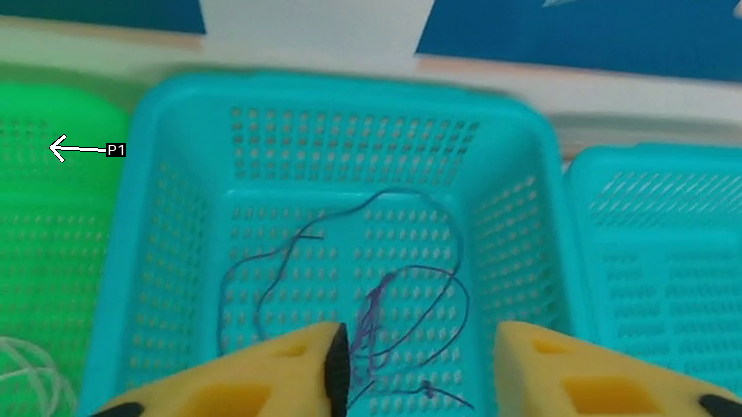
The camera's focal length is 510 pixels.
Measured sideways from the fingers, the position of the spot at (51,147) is 0.229 m left.
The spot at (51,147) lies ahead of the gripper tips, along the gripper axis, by 0.215 m.
